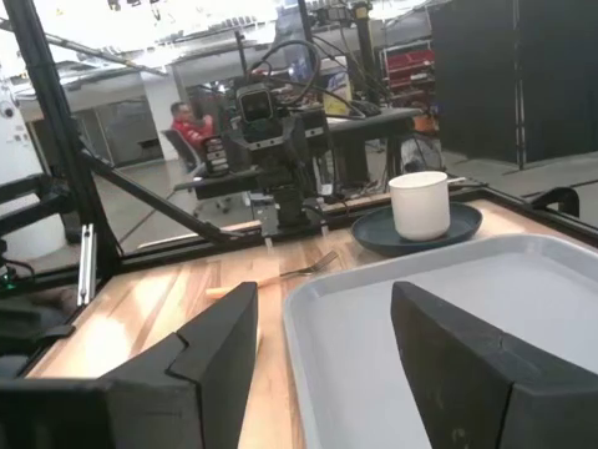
i need the depth for the surface at 318,361
Measure in cm. Number only.
39.4

Compute the depth of the surface at 480,44 in camera coordinates. Measure in cm. Number only.
384.0

farther from camera: the surface at 521,289 or the surface at 414,222?
surface at 414,222

